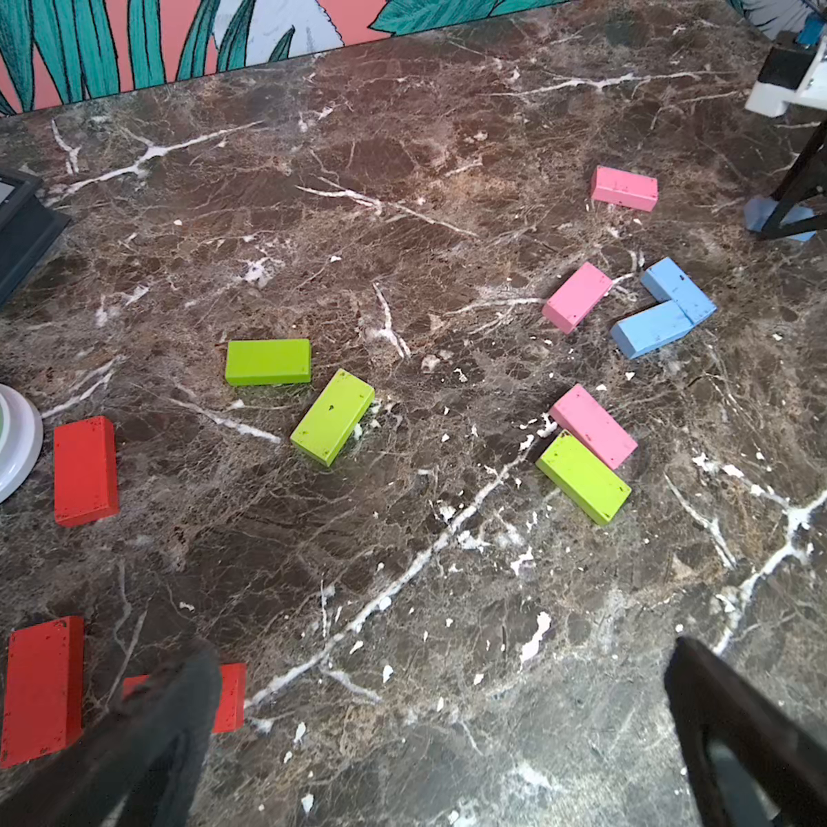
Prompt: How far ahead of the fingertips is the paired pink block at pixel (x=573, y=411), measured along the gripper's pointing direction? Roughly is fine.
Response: 0.24 metres more.

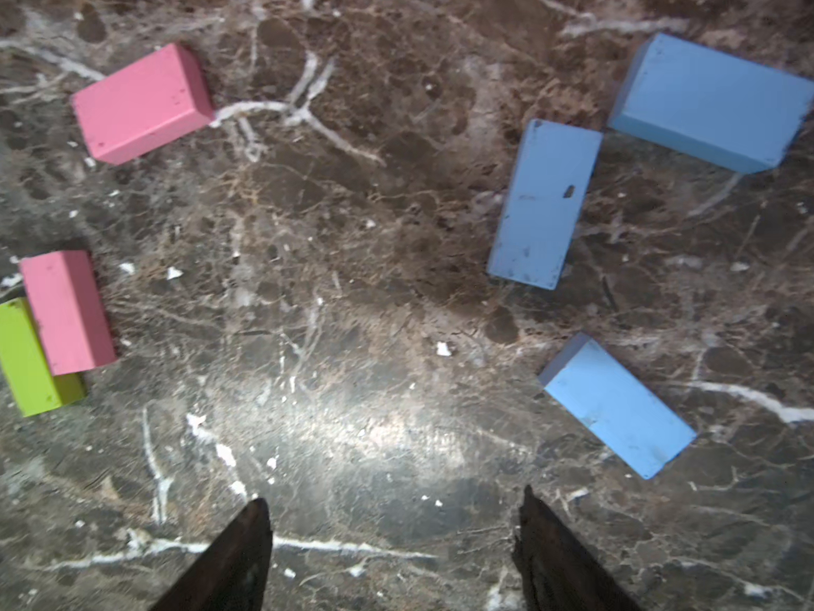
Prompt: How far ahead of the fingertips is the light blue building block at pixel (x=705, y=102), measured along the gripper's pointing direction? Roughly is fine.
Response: 0.09 metres more.

